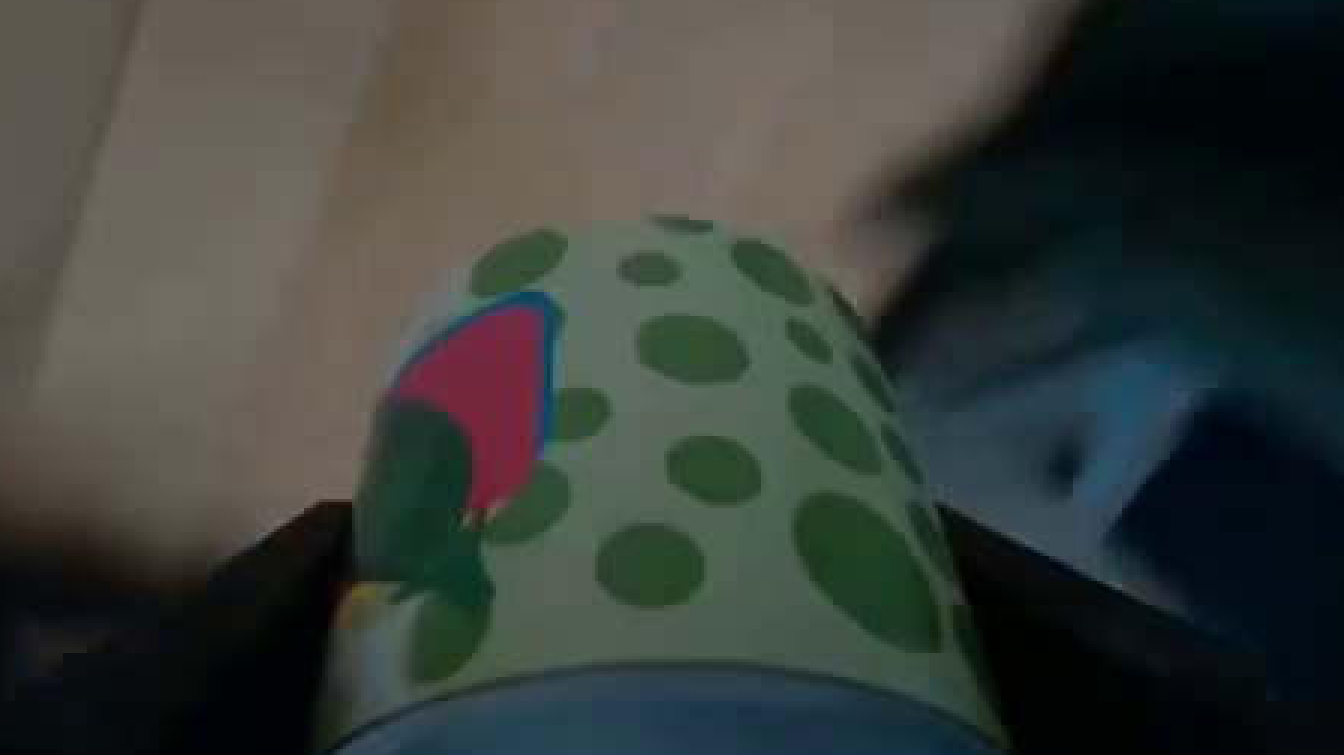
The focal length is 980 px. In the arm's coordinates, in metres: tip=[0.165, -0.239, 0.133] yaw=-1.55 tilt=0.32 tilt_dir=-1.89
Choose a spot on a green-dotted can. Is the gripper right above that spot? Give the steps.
Green-dotted can: at (626, 437)
Going straight down, the gripper lands at: (640, 554)
Gap right in the picture ≈ -0.009 m
Gap up in the picture ≈ 0.025 m
Picture right, in the arm's axes = (cos(yaw), sin(yaw)) = (cos(-1.55), sin(-1.55)) = (0.021, -1.000)
Picture up, in the arm's axes = (-sin(yaw), cos(yaw)) = (1.000, 0.021)
Move = gap right × picture right + gap up × picture up = -0.009 × (0.021, -1.000) + 0.025 × (1.000, 0.021) = (0.025, 0.010) m
New position = tip + move = (0.165, -0.239) + (0.025, 0.010) = (0.190, -0.229) m
Distance to move = √(0.025² + 0.010²) = 0.027 m
Lined up (within 0.02 m)? 0.027 ≥ 0.02, so no
